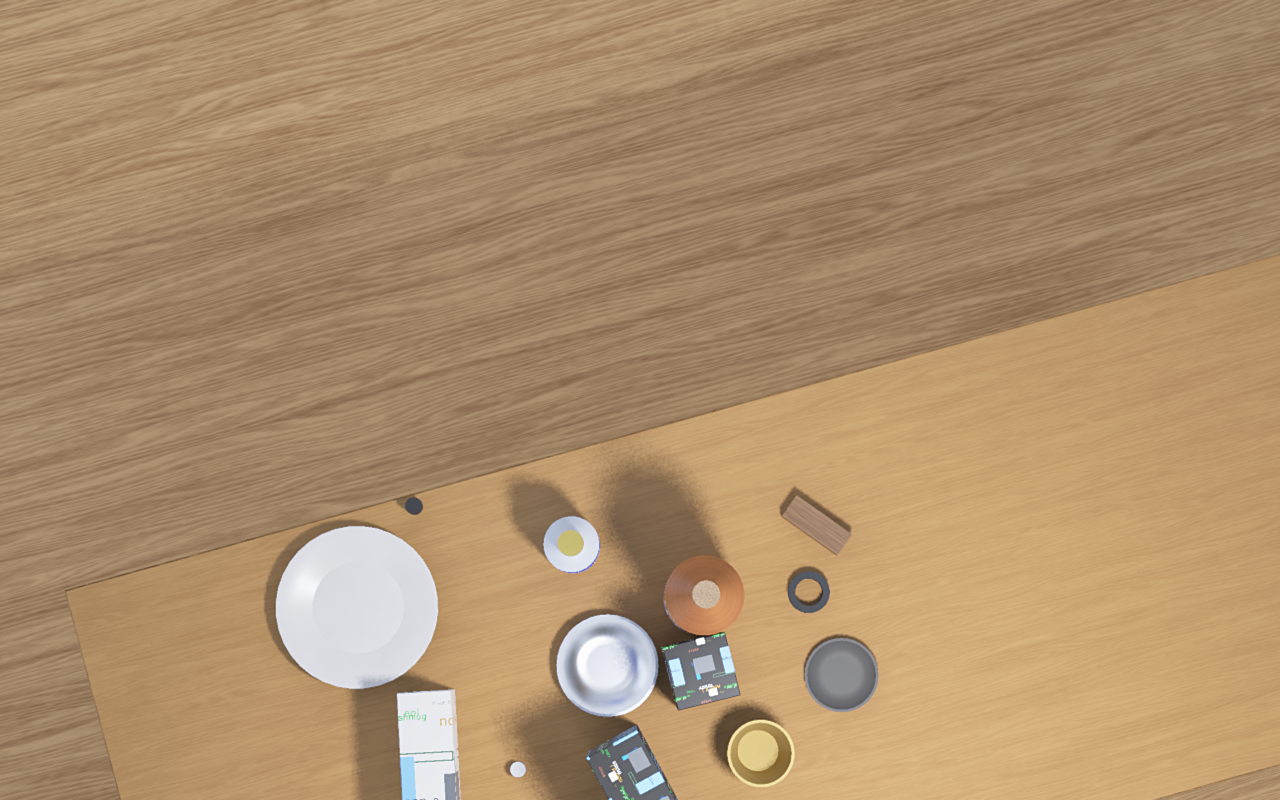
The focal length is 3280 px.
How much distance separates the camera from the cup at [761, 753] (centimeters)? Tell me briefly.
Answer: Looking through the camera, the cup at [761, 753] is about 384 cm away.
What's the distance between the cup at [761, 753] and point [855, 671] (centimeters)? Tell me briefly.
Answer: The vector from the cup at [761, 753] to point [855, 671] has a length of 15 cm.
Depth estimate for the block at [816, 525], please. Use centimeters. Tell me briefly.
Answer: The camera is separated from the block at [816, 525] by 383 cm.
